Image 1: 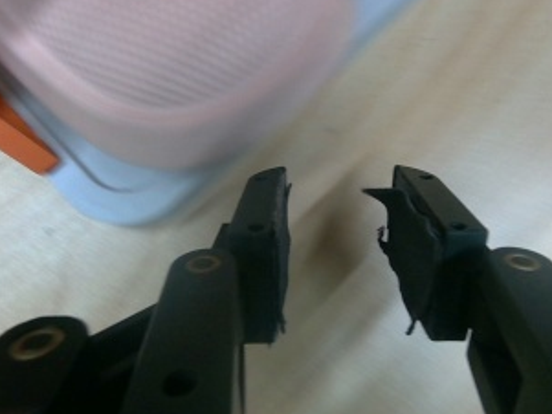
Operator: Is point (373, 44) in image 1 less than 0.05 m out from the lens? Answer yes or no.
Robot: No.
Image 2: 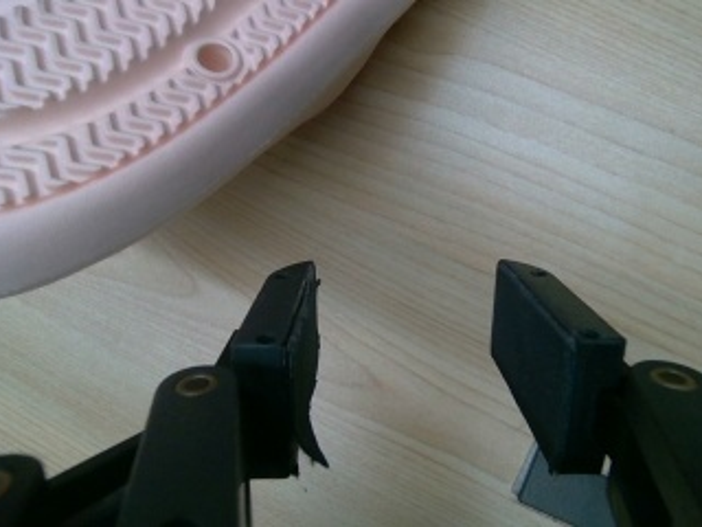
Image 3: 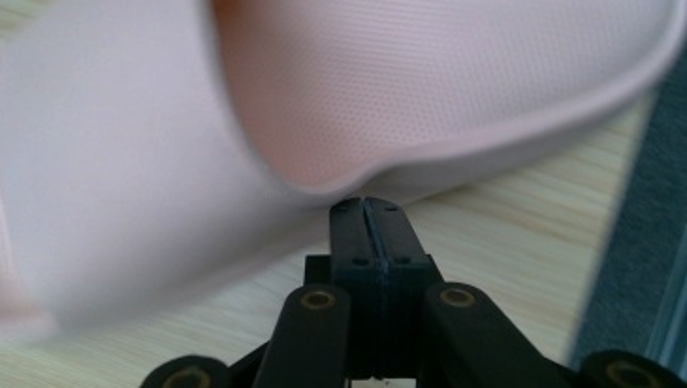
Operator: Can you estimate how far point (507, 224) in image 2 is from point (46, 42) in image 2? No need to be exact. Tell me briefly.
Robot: 0.15 m or so.
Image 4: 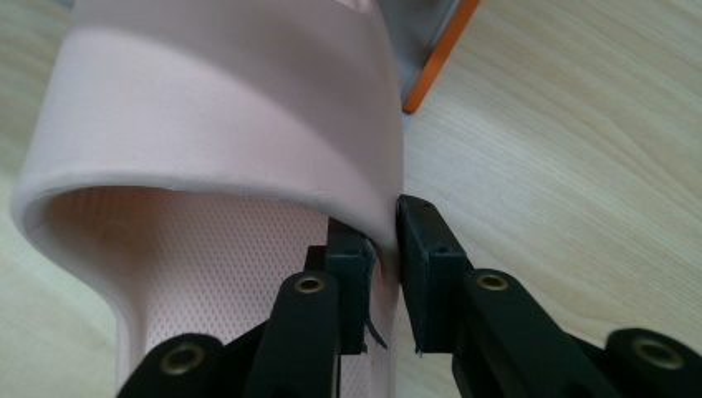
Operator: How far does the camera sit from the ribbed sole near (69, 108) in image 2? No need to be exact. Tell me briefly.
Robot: The ribbed sole near (69, 108) in image 2 sits about 0.10 m away.
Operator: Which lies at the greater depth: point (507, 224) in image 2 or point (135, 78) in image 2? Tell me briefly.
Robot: The more distant is point (507, 224) in image 2.
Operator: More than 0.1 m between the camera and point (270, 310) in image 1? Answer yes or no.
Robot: No.
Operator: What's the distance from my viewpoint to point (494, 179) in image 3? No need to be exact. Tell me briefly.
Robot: 0.16 m.
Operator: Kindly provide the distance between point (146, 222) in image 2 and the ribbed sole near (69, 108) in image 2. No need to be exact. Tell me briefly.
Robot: approx 0.03 m
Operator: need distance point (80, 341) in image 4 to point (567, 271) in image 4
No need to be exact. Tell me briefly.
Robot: It's about 0.24 m.
